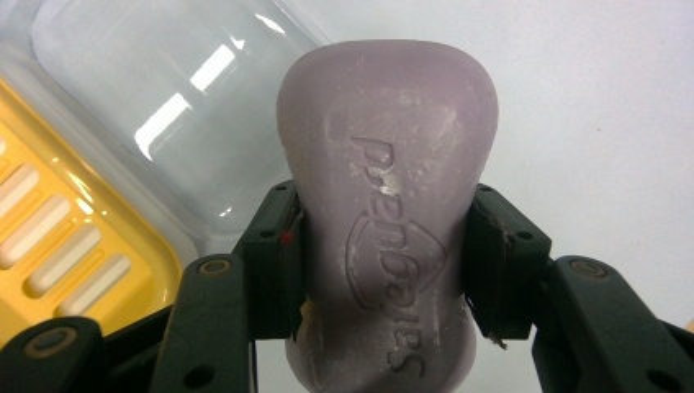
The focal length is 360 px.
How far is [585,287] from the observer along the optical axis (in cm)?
6.1

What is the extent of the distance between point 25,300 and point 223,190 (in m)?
0.095

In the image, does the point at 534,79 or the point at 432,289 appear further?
the point at 534,79

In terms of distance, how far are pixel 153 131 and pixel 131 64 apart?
30 mm

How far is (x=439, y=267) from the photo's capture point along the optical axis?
74mm

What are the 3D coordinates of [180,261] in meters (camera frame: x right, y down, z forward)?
(-0.063, 0.024, 0.134)

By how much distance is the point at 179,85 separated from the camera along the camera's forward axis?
15.7 cm

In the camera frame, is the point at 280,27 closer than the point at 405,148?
No

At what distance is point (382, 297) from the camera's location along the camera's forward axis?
7.4 cm

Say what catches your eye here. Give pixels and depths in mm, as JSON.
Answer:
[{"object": "slotted yellow soap dish", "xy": [56, 246], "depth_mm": 152}]

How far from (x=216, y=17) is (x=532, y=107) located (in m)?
0.151

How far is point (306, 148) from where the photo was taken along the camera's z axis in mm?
71

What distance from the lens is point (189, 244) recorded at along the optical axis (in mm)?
149

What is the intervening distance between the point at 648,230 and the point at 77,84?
281mm

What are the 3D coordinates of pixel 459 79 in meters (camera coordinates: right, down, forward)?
(0.022, -0.023, 0.070)

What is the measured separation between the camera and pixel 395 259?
0.072 m

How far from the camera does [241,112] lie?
0.160m

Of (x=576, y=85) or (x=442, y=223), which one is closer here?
(x=442, y=223)
